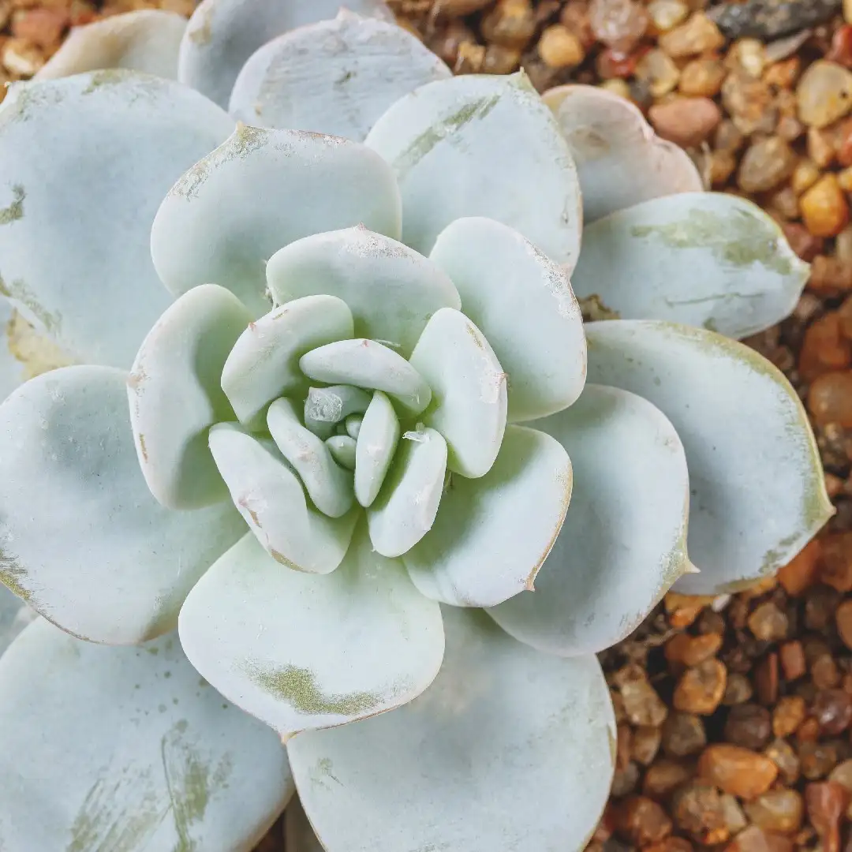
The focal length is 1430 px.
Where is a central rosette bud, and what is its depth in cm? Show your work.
Pixel: (318, 413)
Endpoints: (131, 411), (504, 413)
Size in the image = √((504 - 131)² + (413 - 411)²) = 373 px
True size ≈ 3.6 cm
Depth = focal length · true size / size in the image = 1430 · 3.6 / 373 = 13.8 cm
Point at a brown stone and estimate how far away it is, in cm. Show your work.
Pixel: (737, 770)
Endpoints: (699, 758), (774, 780)
Size in the image = √((774 - 699)² + (780 - 758)²) = 78 px
True size ≈ 1.0 cm
Depth = focal length · true size / size in the image = 1430 · 1.0 / 78 = 18.3 cm
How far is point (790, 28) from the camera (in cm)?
21.0
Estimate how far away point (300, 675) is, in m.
0.137
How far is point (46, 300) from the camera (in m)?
0.154
